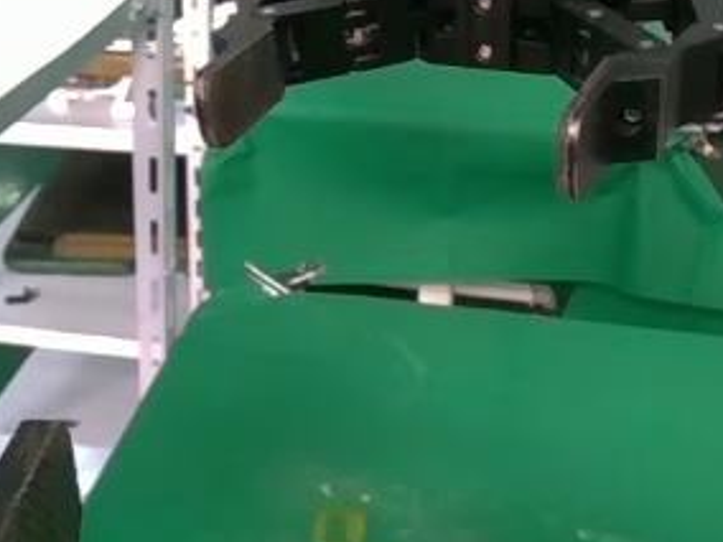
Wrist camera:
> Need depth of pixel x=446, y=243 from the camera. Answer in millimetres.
About 1426 millimetres
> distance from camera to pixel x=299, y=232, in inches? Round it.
About 56 inches
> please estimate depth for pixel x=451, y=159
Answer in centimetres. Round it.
About 141 centimetres
